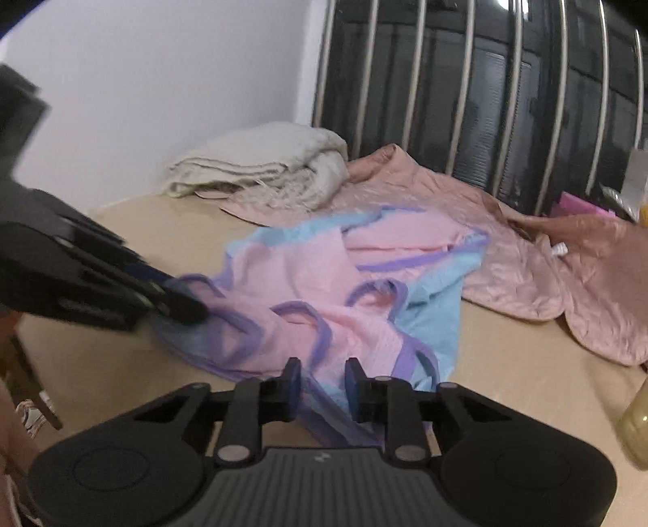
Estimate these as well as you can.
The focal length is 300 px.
Comparing the surface at (384, 70) and the surface at (271, 279), the more distant object is the surface at (384, 70).
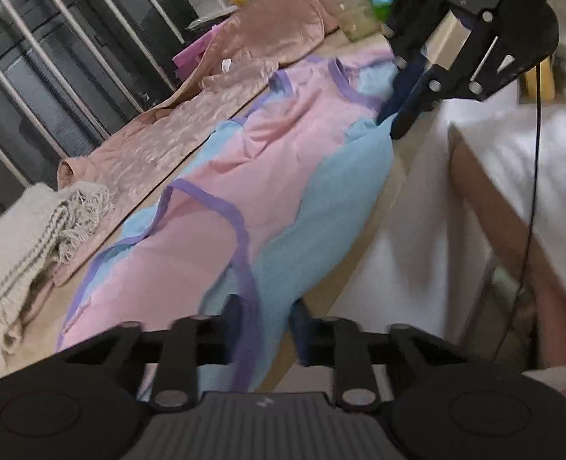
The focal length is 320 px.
Comparing the surface at (145, 170) and the surface at (203, 108), the more distant object is the surface at (203, 108).
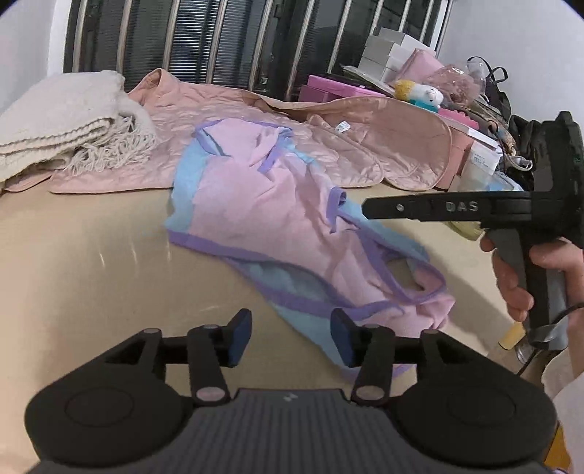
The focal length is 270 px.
Comparing the surface at (396, 55) and the surface at (301, 276), the more distant object is the surface at (396, 55).
